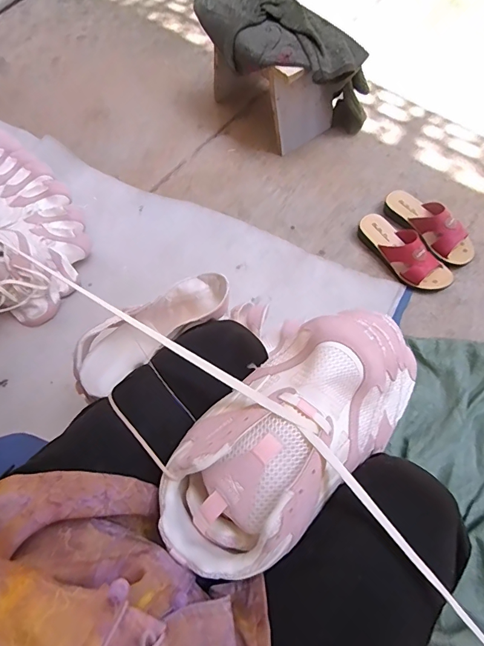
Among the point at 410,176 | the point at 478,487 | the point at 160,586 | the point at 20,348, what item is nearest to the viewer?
the point at 160,586

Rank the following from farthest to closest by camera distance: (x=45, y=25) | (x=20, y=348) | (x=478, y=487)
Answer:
(x=45, y=25) > (x=20, y=348) > (x=478, y=487)

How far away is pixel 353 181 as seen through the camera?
102.1 centimetres

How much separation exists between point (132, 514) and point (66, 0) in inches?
70.22

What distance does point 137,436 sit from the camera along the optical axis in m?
0.37

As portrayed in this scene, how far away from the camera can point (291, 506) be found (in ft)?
0.99

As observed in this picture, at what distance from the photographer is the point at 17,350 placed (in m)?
0.89

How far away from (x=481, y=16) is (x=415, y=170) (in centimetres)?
81.2

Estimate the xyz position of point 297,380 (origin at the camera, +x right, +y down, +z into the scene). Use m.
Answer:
(0.047, 0.048, 0.341)

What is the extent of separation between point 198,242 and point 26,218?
0.38 metres

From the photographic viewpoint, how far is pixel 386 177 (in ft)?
3.36

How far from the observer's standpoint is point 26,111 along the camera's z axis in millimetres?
1204

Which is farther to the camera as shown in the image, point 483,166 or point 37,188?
point 483,166

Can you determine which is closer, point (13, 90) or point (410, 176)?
point (410, 176)

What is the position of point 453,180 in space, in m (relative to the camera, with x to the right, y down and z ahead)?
(0.522, -0.350, 1.002)

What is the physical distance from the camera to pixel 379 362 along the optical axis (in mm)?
353

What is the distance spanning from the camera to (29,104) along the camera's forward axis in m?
1.22

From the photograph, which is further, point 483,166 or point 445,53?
point 445,53

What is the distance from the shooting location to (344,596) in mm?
286

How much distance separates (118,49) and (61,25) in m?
0.31

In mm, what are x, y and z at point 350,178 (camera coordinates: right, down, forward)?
(274, -364, 1025)

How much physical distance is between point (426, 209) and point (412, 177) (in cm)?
14.8

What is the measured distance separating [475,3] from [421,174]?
845 millimetres
